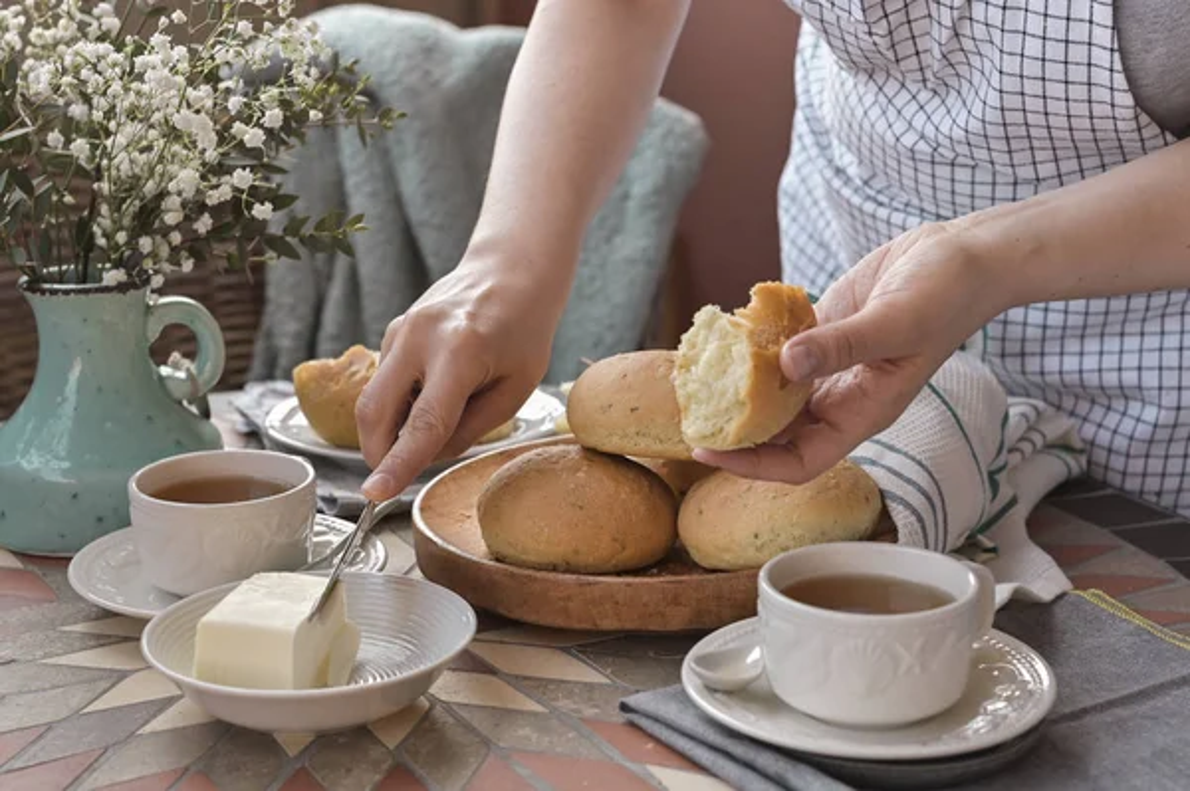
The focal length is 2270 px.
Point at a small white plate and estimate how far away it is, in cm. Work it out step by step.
Pixel: (945, 734)
Edge pixels: (699, 706), (1052, 706)
Size in pixels = 1052 - 699 = 353 px
Physical size ≈ 15.0 cm
Depth = focal length * physical size / size in pixels = 2270 * 15.0 / 353 = 96.5 cm
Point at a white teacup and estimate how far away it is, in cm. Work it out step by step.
Pixel: (873, 643)
Edge pixels: (762, 643), (990, 627)
Size in pixels = sqrt((990 - 762)^2 + (643 - 627)^2) = 229 px
Physical size ≈ 9.5 cm
Depth = focal length * physical size / size in pixels = 2270 * 9.5 / 229 = 94.2 cm
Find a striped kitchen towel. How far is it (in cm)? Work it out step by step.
Pixel: (976, 472)
Edge pixels: (923, 389), (1056, 595)
Size in pixels = sqrt((1056 - 923)^2 + (595 - 389)^2) = 245 px
Physical size ≈ 12.8 cm
Depth = focal length * physical size / size in pixels = 2270 * 12.8 / 245 = 118.6 cm
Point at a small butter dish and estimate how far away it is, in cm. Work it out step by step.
Pixel: (375, 677)
Edge pixels: (157, 669), (475, 633)
Size in pixels = sqrt((475 - 157)^2 + (669 - 633)^2) = 320 px
Physical size ≈ 14.5 cm
Depth = focal length * physical size / size in pixels = 2270 * 14.5 / 320 = 102.9 cm
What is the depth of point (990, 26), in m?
1.22
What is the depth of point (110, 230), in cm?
119.2
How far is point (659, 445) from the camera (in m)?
1.13
